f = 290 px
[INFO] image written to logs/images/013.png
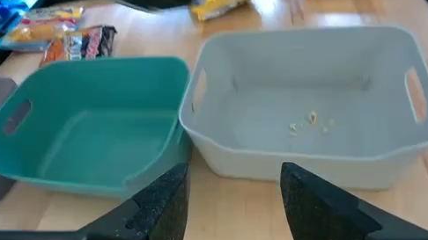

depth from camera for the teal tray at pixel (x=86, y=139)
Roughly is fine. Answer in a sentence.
In this image, the depth of the teal tray at pixel (x=86, y=139) is roughly 14 inches.
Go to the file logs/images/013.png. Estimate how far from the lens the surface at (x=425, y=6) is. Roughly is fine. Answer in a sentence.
The surface at (x=425, y=6) has a depth from the camera of 16 inches.
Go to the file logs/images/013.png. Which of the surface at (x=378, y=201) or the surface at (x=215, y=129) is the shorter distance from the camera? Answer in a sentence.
Between the surface at (x=378, y=201) and the surface at (x=215, y=129), the one that comes first in depth is the surface at (x=378, y=201).
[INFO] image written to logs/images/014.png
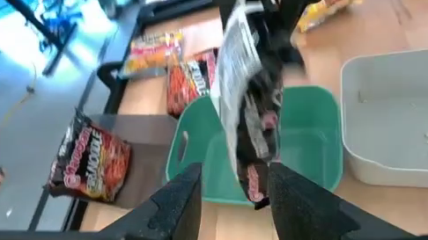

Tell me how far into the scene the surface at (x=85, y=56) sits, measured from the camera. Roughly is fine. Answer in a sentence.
The z-distance from the camera to the surface at (x=85, y=56) is 104 inches.
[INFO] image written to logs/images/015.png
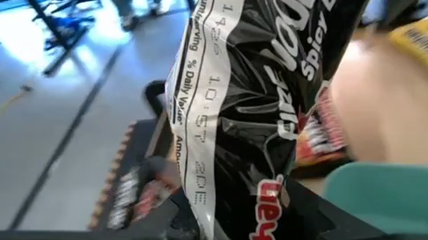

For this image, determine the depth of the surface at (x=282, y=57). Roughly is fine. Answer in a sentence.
The camera is separated from the surface at (x=282, y=57) by 3 inches.
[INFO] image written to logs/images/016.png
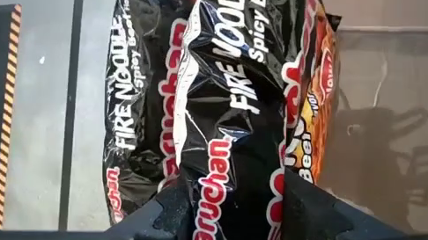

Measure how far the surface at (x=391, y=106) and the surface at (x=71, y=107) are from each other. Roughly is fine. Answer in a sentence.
The surface at (x=71, y=107) lies at a distance from the surface at (x=391, y=106) of about 62 inches.
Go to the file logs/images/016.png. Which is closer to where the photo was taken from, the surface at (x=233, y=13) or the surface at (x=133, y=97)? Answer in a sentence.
Comparing the surface at (x=233, y=13) and the surface at (x=133, y=97), the smaller distance from the camera belongs to the surface at (x=233, y=13).
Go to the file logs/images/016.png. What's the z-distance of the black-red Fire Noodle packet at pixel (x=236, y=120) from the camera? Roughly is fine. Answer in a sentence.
From the lens, the black-red Fire Noodle packet at pixel (x=236, y=120) is about 3 inches away.
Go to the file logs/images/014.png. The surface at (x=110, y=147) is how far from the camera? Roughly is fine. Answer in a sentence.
By my estimate, the surface at (x=110, y=147) is 18 inches from the camera.
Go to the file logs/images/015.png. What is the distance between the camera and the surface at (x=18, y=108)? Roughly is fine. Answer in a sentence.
The camera depth at the surface at (x=18, y=108) is 90 inches.
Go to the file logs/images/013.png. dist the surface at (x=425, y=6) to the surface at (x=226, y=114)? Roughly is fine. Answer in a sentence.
The vector from the surface at (x=425, y=6) to the surface at (x=226, y=114) has a length of 13 inches.
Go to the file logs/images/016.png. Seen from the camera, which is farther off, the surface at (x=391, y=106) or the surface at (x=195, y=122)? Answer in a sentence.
Comparing the surface at (x=195, y=122) and the surface at (x=391, y=106), the more distant object is the surface at (x=391, y=106).
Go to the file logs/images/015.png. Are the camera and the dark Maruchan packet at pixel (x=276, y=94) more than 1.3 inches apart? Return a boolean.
True
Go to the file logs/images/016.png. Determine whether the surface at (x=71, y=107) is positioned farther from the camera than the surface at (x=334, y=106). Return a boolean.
True
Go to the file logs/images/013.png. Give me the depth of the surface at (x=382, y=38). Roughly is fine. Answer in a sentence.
Measured from the camera, the surface at (x=382, y=38) is 12 inches away.
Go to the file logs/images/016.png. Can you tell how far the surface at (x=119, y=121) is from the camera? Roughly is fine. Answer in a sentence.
The photo places the surface at (x=119, y=121) at a depth of 5 inches.
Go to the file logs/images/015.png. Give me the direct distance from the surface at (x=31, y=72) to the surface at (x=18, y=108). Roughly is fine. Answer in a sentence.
A string stretched from the surface at (x=31, y=72) to the surface at (x=18, y=108) would measure 21 inches.
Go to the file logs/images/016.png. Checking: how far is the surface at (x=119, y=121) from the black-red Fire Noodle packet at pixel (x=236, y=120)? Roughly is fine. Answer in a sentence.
The distance of the surface at (x=119, y=121) from the black-red Fire Noodle packet at pixel (x=236, y=120) is about 3 inches.
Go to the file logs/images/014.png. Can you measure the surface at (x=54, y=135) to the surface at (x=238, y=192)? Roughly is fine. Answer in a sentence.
The surface at (x=54, y=135) and the surface at (x=238, y=192) sit about 83 inches from each other.
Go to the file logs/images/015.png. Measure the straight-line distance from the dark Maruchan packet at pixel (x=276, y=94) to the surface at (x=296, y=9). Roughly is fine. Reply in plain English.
Straight-line distance, the dark Maruchan packet at pixel (x=276, y=94) to the surface at (x=296, y=9): 1 inch.
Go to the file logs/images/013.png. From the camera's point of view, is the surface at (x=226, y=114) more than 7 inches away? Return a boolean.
True
